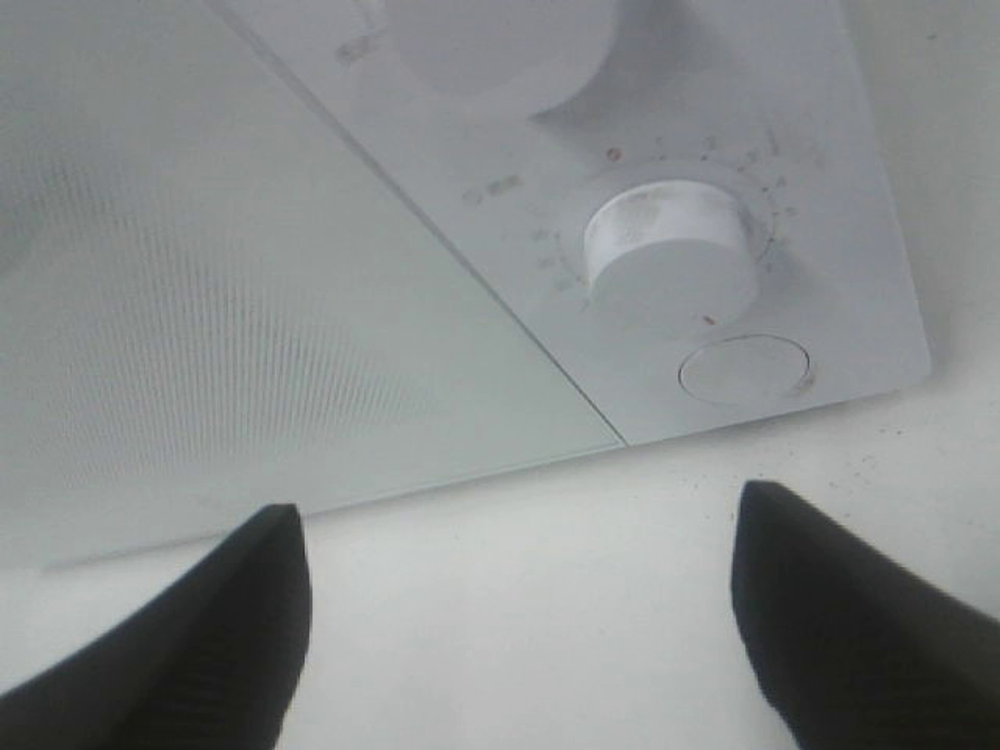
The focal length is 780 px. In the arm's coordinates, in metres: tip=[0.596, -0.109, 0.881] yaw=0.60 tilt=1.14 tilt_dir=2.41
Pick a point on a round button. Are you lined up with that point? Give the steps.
Round button: at (744, 371)
Where the gripper would land if lowered straight down: below the picture
Error right in the picture ≈ 0.033 m
Error up in the picture ≈ 0.090 m
Picture right, in the arm's axes = (cos(yaw), sin(yaw)) = (cos(0.60), sin(0.60)) = (0.825, 0.565)
Picture up, in the arm's axes = (-sin(yaw), cos(yaw)) = (-0.565, 0.825)
Move = error right × picture right + error up × picture up = 0.033 × (0.825, 0.565) + 0.090 × (-0.565, 0.825) = (-0.024, 0.093) m
New position = tip + move = (0.596, -0.109) + (-0.024, 0.093) = (0.572, -0.016) m
Length of the move = √((-0.024)² + 0.093²) = 0.096 m
Lined up (within 0.02 m)? 0.096 ≥ 0.02, so no
